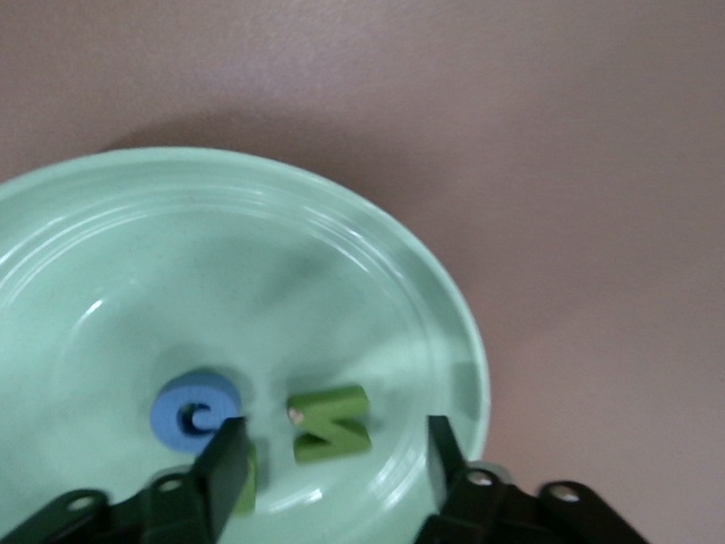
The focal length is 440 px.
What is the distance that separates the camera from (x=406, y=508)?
0.603ft

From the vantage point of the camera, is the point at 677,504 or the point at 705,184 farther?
the point at 677,504

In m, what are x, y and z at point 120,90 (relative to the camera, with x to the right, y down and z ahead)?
(-0.073, -0.055, 0.130)

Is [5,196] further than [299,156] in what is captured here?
No

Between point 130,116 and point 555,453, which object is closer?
point 130,116

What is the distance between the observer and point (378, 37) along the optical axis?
136 millimetres

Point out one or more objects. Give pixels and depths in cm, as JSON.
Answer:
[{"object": "green letter", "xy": [329, 423], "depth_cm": 17.0}]

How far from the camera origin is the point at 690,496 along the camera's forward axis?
238mm

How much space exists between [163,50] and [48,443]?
0.142m

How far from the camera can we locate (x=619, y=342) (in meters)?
0.193

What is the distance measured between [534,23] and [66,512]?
18.8cm

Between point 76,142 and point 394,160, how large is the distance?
100 millimetres

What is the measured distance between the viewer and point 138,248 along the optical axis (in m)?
0.140

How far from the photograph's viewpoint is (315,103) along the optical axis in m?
0.140

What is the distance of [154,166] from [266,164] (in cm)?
3.1

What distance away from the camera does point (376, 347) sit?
166 millimetres

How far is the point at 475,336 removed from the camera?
14.7cm

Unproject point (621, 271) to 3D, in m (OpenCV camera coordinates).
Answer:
(0.106, -0.001, 0.180)
